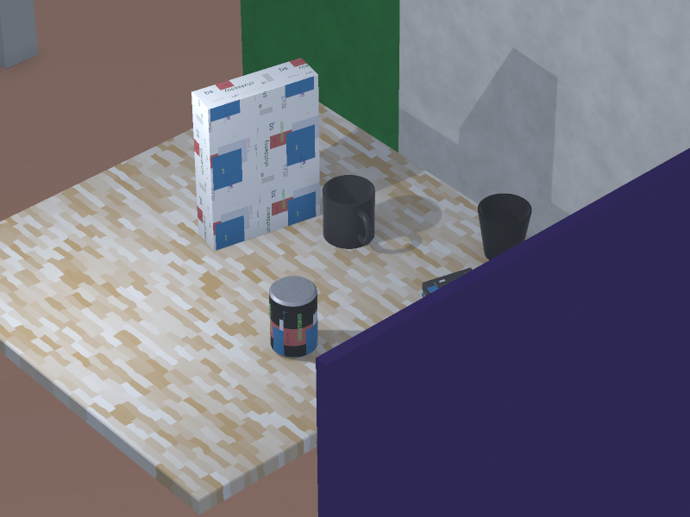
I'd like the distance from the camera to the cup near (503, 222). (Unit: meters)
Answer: 4.26 metres.
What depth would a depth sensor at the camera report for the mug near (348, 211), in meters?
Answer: 4.22 metres.
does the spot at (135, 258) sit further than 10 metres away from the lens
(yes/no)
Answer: No.
